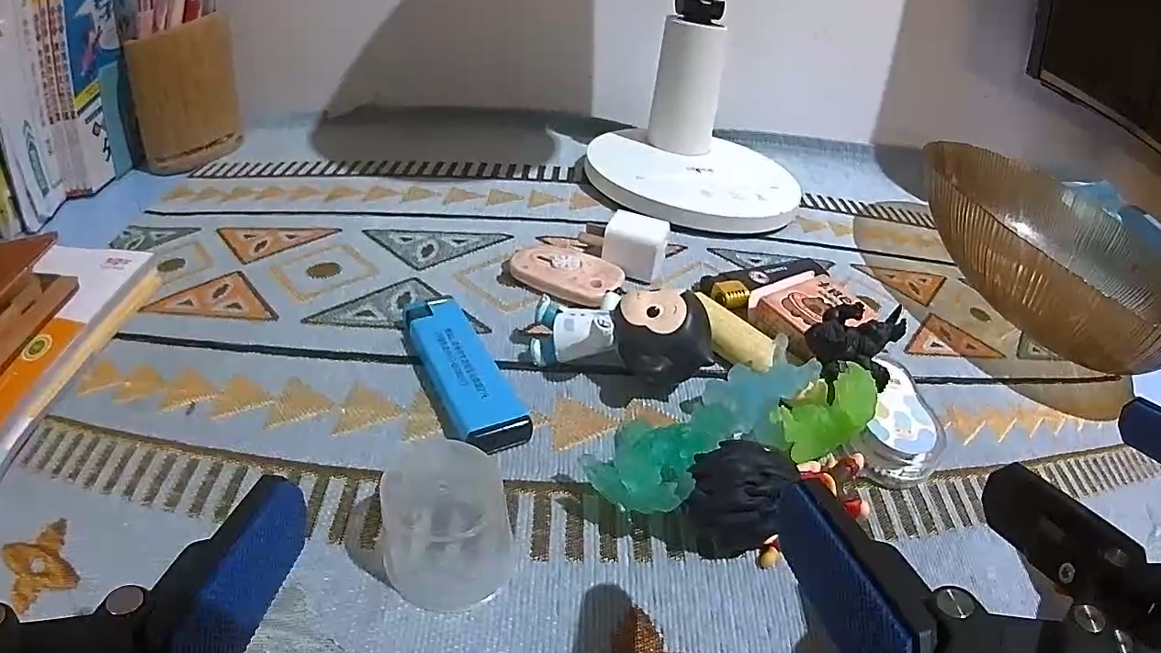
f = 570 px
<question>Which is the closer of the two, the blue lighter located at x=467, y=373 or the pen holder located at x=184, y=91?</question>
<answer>The blue lighter</answer>
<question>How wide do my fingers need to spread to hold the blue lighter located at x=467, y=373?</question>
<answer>1.1in</answer>
